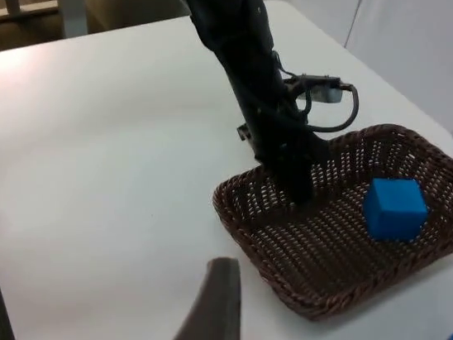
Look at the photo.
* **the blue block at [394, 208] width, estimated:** 3.1 inches
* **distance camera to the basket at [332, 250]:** 24.1 inches
